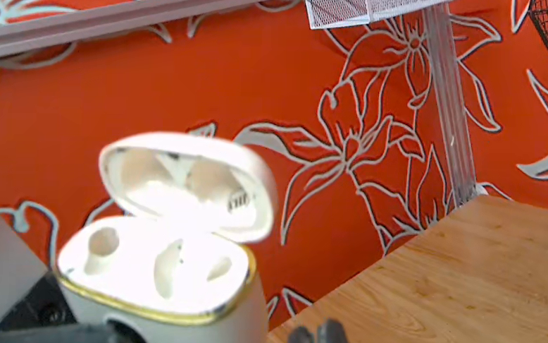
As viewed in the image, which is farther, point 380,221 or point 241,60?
point 380,221

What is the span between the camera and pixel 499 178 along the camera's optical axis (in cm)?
86.9

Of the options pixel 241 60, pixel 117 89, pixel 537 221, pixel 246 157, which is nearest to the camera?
pixel 246 157

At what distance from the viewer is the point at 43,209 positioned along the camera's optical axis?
1.921 feet

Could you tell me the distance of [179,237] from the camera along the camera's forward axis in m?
0.124

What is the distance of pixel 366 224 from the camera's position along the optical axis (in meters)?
0.837

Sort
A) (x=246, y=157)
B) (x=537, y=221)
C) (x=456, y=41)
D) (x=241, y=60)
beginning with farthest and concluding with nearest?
1. (x=456, y=41)
2. (x=537, y=221)
3. (x=241, y=60)
4. (x=246, y=157)

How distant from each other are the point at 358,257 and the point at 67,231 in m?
0.457

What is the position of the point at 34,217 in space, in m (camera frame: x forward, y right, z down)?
(0.582, -0.267, 0.042)

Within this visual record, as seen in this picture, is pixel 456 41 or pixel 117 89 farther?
pixel 456 41

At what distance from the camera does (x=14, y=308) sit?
0.179 meters

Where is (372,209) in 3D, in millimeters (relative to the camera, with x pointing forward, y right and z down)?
(838, 173, 56)

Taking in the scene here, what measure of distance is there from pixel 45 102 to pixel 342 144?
0.440 m

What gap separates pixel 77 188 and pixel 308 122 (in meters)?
0.337

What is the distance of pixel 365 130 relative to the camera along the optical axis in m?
0.812

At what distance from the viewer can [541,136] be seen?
76.6 centimetres

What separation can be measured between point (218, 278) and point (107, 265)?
0.030 meters

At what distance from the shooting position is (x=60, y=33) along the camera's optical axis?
542 millimetres

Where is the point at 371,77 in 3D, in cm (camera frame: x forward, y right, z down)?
(80.5, 17.2, -15.6)

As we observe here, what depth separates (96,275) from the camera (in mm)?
121

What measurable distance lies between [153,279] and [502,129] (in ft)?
2.761

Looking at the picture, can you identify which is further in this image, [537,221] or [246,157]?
[537,221]

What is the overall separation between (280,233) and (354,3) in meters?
0.340
